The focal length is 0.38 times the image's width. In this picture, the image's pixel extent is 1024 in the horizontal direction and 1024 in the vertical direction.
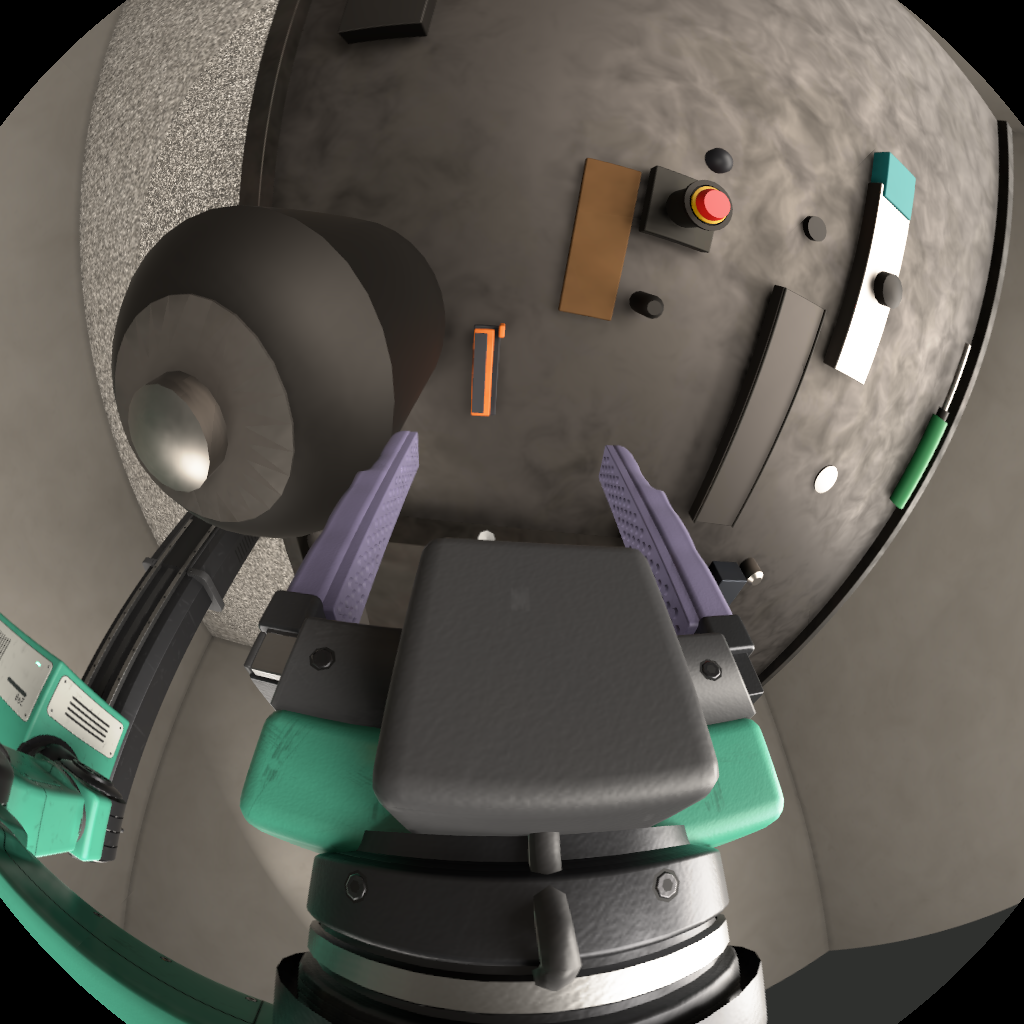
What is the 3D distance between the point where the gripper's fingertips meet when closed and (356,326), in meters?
0.114

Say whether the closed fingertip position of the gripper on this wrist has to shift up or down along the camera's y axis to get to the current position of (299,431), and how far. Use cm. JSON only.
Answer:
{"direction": "up", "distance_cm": 2.0}

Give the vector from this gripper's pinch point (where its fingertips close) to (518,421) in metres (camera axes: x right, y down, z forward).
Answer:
(0.008, -0.086, 0.299)

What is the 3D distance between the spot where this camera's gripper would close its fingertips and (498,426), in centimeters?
31.4

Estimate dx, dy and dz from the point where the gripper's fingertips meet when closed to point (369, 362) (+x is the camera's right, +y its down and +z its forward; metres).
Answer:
(-0.079, -0.059, 0.029)

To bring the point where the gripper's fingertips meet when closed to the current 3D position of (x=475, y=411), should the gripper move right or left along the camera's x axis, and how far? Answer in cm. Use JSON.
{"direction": "left", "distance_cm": 4.2}

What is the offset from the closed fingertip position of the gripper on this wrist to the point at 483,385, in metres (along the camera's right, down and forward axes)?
(-0.032, -0.117, 0.252)

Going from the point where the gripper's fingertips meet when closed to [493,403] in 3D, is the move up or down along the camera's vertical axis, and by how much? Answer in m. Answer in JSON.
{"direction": "up", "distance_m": 0.103}

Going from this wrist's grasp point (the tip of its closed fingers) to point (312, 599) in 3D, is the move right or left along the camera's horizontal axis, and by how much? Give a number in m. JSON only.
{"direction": "left", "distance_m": 0.043}

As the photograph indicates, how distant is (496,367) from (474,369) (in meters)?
0.027

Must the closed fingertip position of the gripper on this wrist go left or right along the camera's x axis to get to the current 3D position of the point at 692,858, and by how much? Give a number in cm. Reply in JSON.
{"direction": "right", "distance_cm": 2.1}

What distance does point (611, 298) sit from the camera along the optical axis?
1.197ft

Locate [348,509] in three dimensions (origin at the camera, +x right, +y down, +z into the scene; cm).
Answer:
(-4.8, -0.1, 10.7)

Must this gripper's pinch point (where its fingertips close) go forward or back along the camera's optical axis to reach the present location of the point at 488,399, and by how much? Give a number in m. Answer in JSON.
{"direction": "forward", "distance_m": 0.265}

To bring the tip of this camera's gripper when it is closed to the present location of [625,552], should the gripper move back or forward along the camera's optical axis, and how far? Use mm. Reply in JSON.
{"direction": "back", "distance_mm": 116}

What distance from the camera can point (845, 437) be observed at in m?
0.466

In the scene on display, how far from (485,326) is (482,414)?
0.104m

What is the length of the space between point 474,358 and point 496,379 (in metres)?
0.039

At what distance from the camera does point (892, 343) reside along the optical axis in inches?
14.02

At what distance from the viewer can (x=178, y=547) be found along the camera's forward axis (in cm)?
57.3
